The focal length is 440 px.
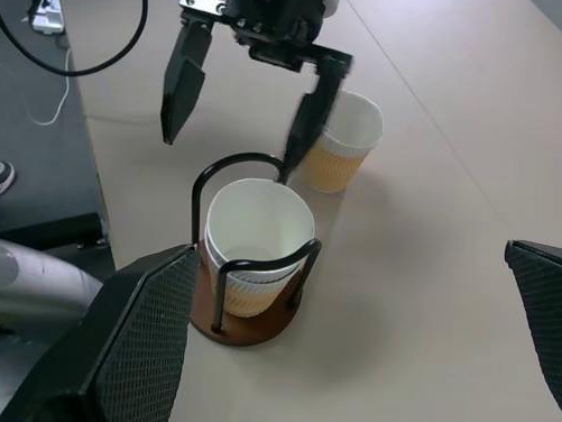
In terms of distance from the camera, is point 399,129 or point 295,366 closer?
point 295,366

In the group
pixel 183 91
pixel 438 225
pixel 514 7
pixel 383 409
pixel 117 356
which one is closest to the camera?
pixel 117 356

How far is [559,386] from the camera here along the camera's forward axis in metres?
0.082

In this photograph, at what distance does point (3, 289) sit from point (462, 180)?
1.657 ft

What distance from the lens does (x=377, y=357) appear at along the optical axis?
1.208 feet

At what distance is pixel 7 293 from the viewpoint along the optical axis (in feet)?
1.554

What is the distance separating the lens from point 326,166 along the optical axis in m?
0.419

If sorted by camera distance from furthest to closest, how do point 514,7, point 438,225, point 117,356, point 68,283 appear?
1. point 514,7
2. point 68,283
3. point 438,225
4. point 117,356

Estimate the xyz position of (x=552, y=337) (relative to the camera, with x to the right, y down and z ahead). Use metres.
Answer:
(0.053, 0.025, 0.084)

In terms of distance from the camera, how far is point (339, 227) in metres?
0.427

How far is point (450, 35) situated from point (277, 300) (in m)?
0.502

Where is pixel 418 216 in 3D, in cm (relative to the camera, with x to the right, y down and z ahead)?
(14.3, 0.5, 45.3)

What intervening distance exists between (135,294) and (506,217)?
485 millimetres

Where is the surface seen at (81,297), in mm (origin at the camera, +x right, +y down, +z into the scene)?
(-250, 109, 570)

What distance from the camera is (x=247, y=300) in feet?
1.017

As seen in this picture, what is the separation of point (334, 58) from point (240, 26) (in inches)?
2.32

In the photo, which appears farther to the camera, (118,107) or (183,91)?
(118,107)

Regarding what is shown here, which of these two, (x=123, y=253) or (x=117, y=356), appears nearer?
(x=117, y=356)

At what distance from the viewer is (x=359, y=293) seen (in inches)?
15.53

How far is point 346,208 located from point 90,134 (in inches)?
10.16

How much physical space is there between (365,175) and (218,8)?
0.248 m

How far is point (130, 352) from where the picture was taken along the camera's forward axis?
0.069 meters

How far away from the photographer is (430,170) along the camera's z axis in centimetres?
49.1
